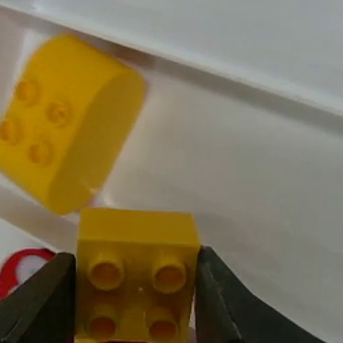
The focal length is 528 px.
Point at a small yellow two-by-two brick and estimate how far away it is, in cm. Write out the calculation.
Location: (135, 275)
Edge pixels: (133, 341), (140, 211)
Size in the image = sqrt((140 - 133)^2 + (341 - 211)^2) = 130 px
Physical size ≈ 3.5 cm
Distance = focal length * physical size / size in the image = 528 * 3.5 / 130 = 14.2 cm
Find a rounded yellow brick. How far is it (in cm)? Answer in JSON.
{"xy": [64, 118], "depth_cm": 17.9}
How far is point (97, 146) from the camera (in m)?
0.20
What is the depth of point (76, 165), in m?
0.19
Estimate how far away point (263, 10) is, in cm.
18.8
